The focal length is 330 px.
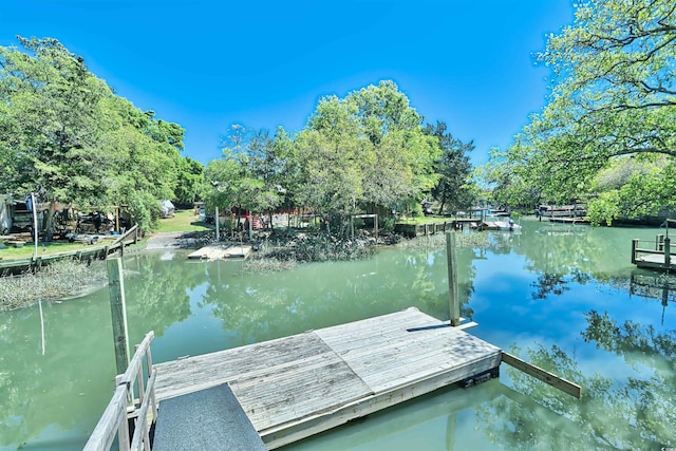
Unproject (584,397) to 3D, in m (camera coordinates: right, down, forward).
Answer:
(3.78, 2.64, 5.01)

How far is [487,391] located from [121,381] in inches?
198

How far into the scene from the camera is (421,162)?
1026 inches

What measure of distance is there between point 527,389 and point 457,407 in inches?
53.4

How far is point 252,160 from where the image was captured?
1809cm

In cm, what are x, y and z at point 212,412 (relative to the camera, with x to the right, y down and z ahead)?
(-130, 194, 340)

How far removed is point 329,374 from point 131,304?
8.04 meters

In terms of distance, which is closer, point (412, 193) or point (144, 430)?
point (144, 430)

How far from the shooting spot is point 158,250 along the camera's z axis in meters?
18.8

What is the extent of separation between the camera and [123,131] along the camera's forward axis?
19.8 m

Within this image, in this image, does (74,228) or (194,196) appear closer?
(74,228)

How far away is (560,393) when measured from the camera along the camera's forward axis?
512 cm

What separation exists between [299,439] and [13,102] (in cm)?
1910

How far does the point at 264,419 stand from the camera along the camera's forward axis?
3.74 meters

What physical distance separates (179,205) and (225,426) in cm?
4463

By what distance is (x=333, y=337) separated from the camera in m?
5.95

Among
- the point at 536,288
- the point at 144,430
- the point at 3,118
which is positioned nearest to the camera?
the point at 144,430

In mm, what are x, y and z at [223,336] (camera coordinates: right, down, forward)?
(-2638, 2552, 7535)

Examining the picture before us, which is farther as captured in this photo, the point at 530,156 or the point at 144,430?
the point at 530,156

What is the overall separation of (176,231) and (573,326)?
23980mm

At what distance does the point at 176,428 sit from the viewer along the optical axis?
10.2ft

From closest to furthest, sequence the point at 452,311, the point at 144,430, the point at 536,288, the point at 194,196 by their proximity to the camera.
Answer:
the point at 144,430, the point at 452,311, the point at 536,288, the point at 194,196

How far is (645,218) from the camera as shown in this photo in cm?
2781
